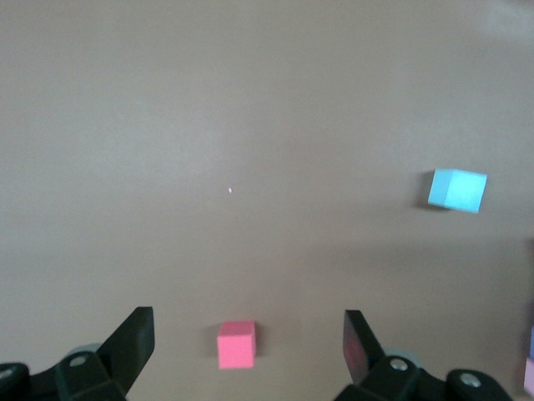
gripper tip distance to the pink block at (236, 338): 440 mm
